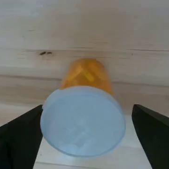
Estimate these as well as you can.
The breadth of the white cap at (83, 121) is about 4cm.
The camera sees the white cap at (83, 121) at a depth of 8cm.
